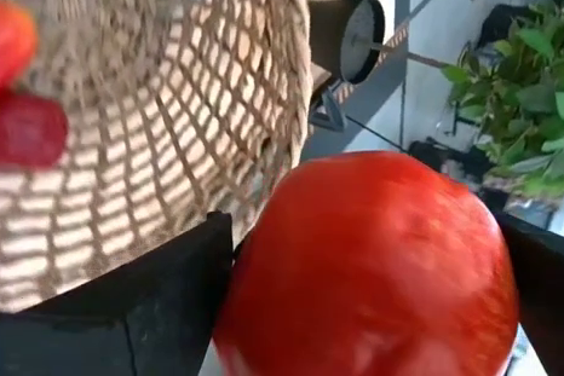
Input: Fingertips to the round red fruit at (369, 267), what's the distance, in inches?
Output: 1.4 in
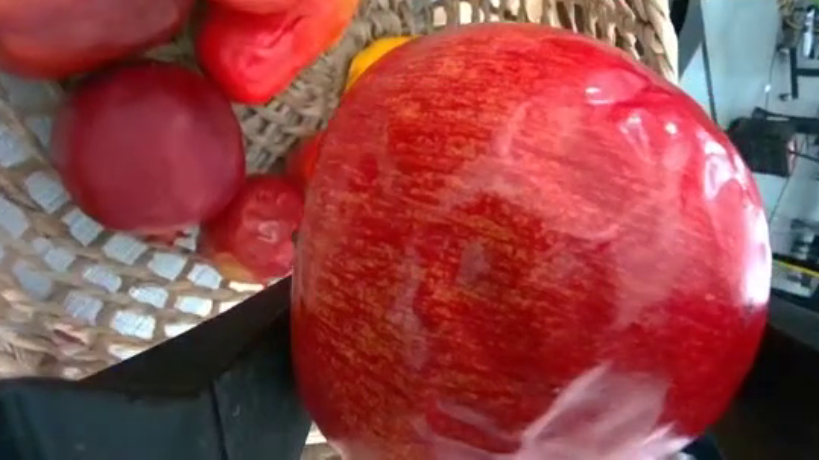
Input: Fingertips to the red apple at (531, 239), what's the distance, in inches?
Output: 2.0 in
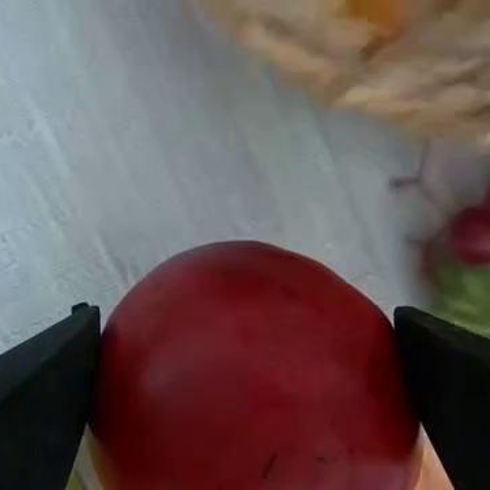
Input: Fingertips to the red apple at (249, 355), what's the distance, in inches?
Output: 1.1 in
